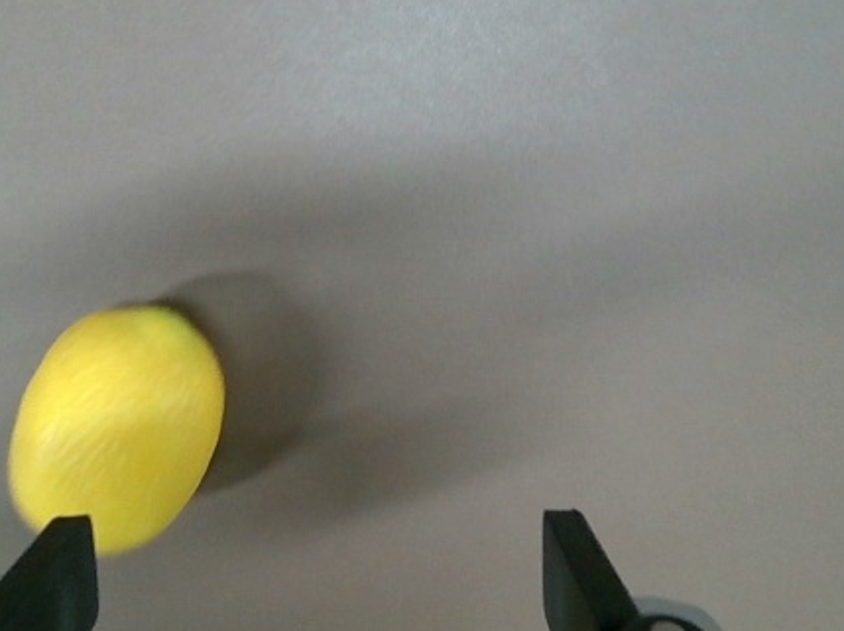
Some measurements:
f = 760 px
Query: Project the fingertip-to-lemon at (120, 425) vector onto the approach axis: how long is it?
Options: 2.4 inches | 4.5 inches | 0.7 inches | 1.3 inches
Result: 2.4 inches
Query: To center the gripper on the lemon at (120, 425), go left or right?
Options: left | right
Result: left
